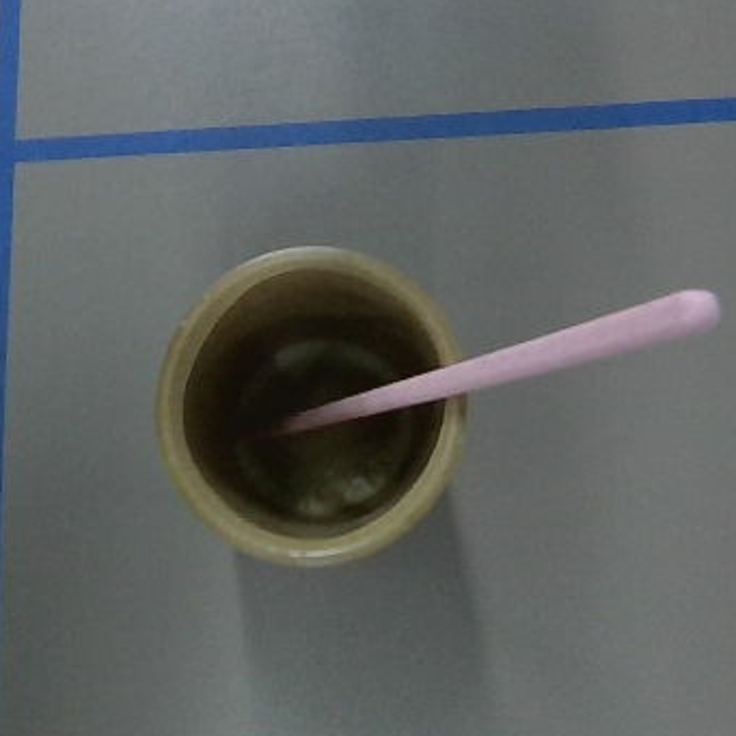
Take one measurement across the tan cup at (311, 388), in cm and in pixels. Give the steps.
True size ≈ 8.3 cm
Edge pixels: (311, 247), (311, 564)
Apparent size = 564 − 247 = 317 px
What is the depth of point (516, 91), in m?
0.41
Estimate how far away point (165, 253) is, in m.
0.41
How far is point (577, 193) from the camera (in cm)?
40.0
